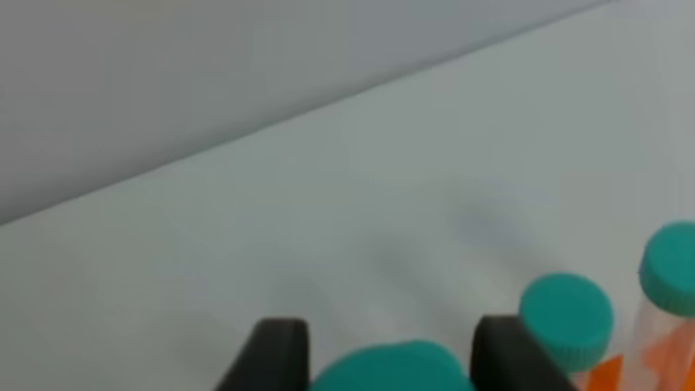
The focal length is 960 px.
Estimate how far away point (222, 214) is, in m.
0.42
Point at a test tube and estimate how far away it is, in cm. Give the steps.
Location: (567, 314)
Edges: (536, 281), (602, 353)
Span in pixels = √((602 − 536)² + (353 − 281)²) = 98 px
True span ≈ 2.2 cm
Distance from the camera = focal length × true span / span in pixels = 960 × 2.2 / 98 = 21.6 cm
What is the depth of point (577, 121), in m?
0.46
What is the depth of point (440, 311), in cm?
38.5
